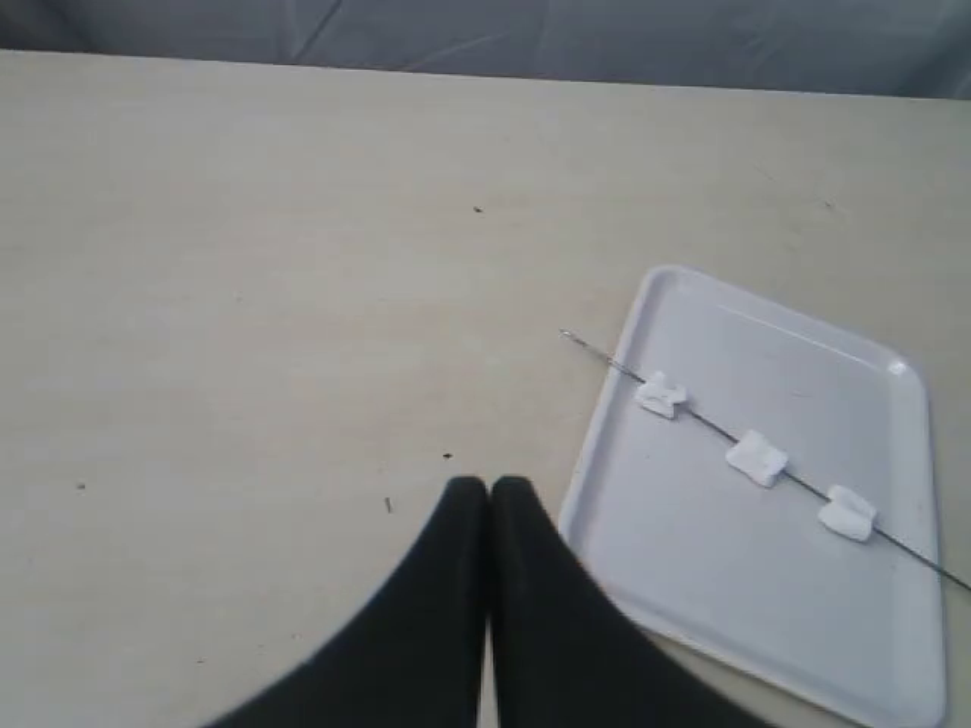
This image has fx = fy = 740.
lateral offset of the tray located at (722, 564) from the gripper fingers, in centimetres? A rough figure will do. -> Right by 12 centimetres
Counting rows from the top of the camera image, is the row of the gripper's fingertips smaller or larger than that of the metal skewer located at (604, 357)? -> Larger
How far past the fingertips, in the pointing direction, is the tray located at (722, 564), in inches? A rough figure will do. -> 8 inches
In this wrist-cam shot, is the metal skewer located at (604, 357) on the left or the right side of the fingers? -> Right
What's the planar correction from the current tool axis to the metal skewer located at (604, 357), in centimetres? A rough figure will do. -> Right by 7 centimetres, down by 11 centimetres
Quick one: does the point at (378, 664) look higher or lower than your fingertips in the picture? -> Lower
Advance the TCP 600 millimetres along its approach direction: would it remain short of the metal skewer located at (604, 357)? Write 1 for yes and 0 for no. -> 0
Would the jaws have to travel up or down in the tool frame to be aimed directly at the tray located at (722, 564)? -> Down
